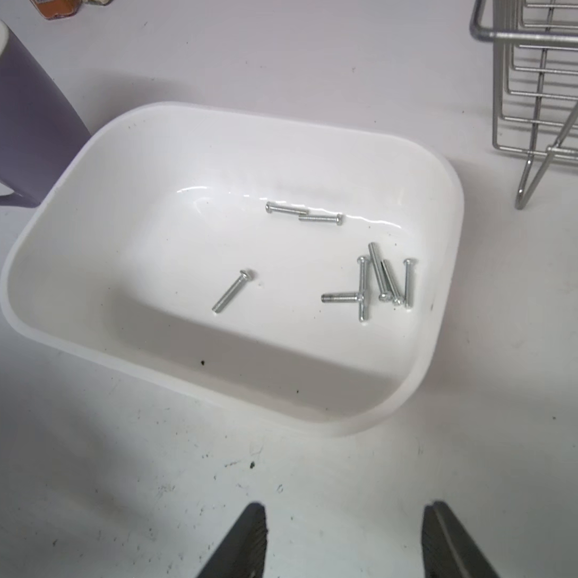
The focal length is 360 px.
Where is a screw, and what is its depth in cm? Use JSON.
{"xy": [243, 279], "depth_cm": 25.2}
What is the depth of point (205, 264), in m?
0.26
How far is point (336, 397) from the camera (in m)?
0.22
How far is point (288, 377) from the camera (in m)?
0.22
